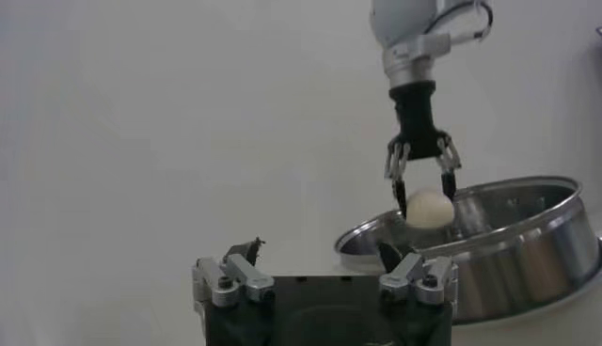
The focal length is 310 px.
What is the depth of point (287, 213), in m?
0.667
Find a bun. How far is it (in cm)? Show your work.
Location: (430, 209)
Endpoints: (407, 209), (453, 209)
Span in pixels = 453 − 407 = 46 px
Physical span ≈ 6.2 cm
Depth = focal length × physical span ÷ span in pixels = 310 × 6.2 ÷ 46 = 41.8 cm
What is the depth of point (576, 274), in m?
0.273
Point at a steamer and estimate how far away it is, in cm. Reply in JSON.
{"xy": [527, 246], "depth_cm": 26.5}
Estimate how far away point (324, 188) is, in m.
0.681
